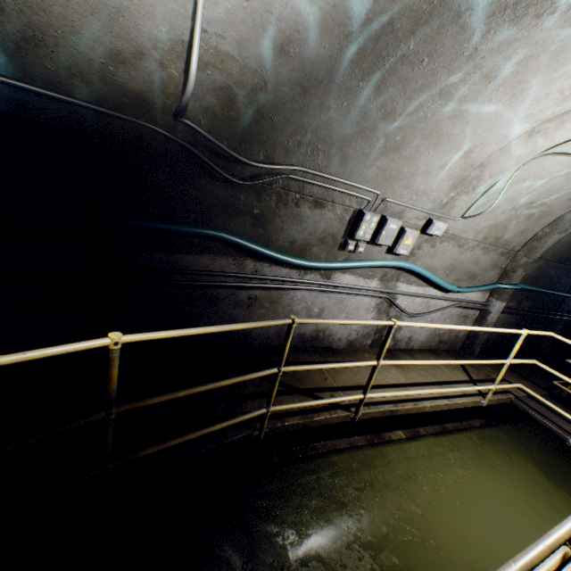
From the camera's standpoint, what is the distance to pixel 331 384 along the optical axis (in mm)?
3826

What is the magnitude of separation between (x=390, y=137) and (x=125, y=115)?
259cm

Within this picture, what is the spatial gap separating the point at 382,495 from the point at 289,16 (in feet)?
16.2

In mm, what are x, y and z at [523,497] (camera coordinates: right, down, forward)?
(3422, 3050, 4109)

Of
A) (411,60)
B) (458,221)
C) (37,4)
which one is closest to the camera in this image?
(37,4)

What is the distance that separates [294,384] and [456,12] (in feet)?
12.3

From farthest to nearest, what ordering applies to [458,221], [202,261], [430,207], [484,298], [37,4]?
[484,298], [458,221], [430,207], [202,261], [37,4]

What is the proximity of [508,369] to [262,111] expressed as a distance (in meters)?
6.62

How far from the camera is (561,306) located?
686 centimetres

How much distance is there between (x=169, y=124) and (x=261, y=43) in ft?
3.12

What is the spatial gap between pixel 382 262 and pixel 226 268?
7.58 ft

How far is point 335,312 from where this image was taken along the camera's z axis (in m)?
4.54

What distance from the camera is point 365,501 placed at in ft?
11.3

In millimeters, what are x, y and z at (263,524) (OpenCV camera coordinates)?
(-226, 2464, 2947)

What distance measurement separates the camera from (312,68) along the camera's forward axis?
94.3 inches

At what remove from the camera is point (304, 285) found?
13.0 feet

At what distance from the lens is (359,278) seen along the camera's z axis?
174 inches

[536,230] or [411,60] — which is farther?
[536,230]

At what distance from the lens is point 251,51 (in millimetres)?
2156

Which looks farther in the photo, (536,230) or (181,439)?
(536,230)

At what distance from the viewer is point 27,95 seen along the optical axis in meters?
1.84

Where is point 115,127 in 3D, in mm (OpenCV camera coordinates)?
(-1320, -1230, 2217)
